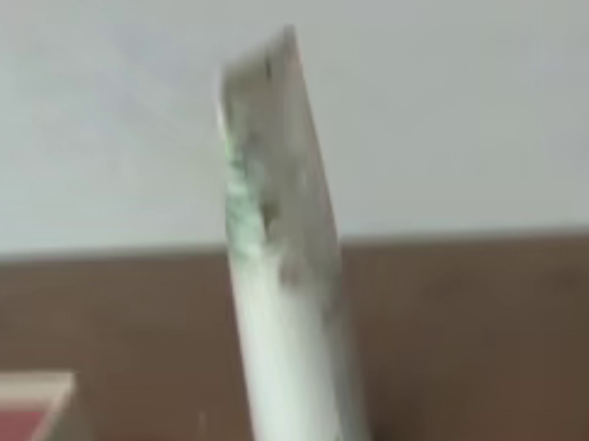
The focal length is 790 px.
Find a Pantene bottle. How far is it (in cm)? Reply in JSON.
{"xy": [284, 258], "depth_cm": 26.1}
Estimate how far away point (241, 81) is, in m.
0.232
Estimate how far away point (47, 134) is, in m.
0.609
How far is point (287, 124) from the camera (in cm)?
25.4
